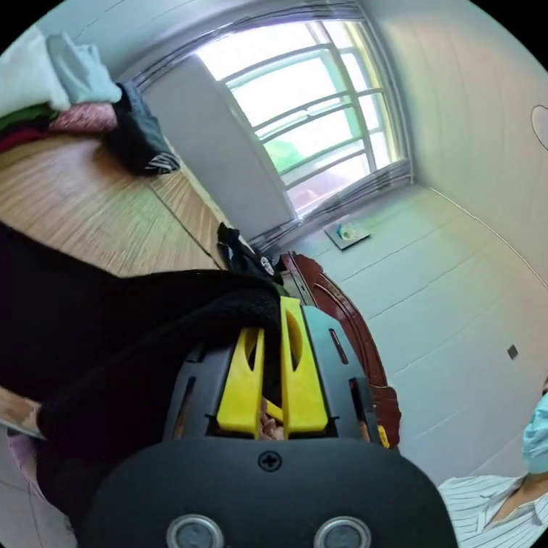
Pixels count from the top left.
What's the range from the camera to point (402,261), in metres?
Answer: 2.38 m
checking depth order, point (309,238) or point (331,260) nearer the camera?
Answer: point (331,260)
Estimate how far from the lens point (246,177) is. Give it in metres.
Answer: 2.66 m
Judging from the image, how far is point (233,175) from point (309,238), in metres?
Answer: 1.56 m
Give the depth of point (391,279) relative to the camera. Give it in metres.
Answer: 2.31 m
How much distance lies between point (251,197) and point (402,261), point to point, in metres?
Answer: 2.24 m
